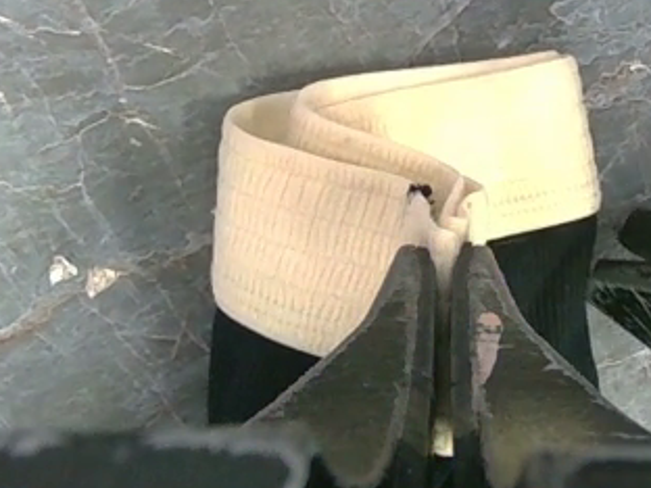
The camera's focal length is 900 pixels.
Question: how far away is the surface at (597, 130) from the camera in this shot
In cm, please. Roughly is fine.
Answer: 21 centimetres

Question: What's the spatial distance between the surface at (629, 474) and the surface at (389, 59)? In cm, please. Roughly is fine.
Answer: 16 centimetres

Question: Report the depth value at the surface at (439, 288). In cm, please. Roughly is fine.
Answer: 13 centimetres

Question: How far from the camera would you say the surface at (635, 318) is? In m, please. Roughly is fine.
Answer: 0.19 metres

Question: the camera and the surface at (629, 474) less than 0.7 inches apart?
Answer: no

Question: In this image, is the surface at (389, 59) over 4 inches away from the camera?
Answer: yes

